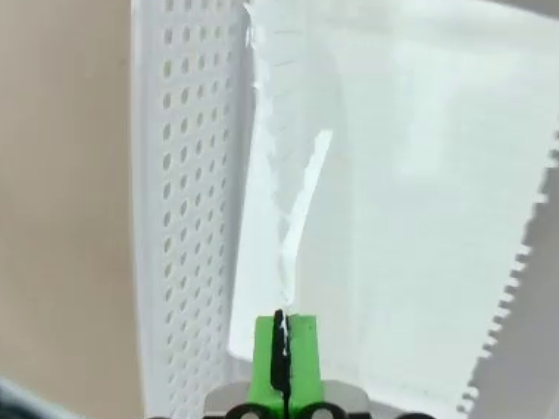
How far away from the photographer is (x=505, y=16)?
19.2cm

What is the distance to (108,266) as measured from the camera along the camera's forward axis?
0.319 metres

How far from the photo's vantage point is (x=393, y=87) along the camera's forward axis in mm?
220

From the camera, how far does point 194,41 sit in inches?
7.89

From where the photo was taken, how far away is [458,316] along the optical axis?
247mm

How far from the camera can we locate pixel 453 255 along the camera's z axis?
23.7 cm

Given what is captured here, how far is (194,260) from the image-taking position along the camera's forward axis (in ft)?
0.805

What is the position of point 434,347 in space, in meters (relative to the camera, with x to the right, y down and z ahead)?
(0.078, 0.070, 0.257)

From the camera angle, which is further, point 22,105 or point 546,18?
point 22,105

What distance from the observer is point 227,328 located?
0.968ft

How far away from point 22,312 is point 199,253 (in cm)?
20.8

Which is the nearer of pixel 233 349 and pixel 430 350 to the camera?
pixel 430 350

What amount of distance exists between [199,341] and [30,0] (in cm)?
21.7

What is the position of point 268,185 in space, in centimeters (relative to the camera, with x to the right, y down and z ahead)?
(-0.5, -1.1, 25.4)

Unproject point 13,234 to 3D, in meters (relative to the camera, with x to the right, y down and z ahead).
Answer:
(-0.186, 0.018, 0.343)

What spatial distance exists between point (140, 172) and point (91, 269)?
0.159 metres

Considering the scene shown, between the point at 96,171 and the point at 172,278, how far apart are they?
0.104 m

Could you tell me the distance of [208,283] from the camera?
0.868ft

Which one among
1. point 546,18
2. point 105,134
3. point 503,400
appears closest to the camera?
point 546,18

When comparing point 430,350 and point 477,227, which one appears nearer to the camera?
point 477,227

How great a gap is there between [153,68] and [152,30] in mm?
14

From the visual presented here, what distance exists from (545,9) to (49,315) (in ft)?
1.179

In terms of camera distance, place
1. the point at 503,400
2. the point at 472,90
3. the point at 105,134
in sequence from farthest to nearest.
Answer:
the point at 105,134 > the point at 503,400 > the point at 472,90
